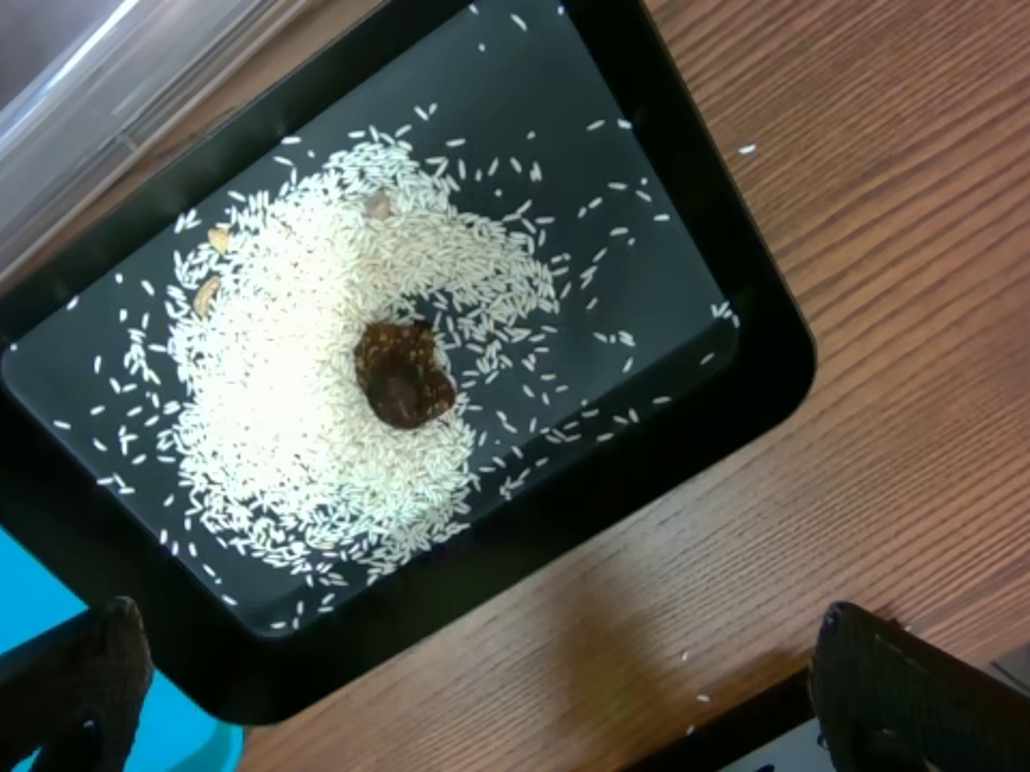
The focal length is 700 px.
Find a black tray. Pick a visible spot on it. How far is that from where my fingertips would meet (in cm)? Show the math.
Where the fingertips would meet: at (475, 639), depth ≈ 9.5 cm
Black tray: at (256, 667), depth ≈ 30.3 cm
Ahead = object depth − fingertip depth = 30.3 − 9.5 = 20.8 cm
Right of the fingertips ≈ -9.6 cm
Down from the fingertips ≈ 9.0 cm
Distance = √(ahead² + right² + down²) = √(20.8² + (-9.6)² + 9.0²) = 24.6 cm
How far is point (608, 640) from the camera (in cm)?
33.3
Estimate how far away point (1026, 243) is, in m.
0.281
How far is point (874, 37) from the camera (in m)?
0.250
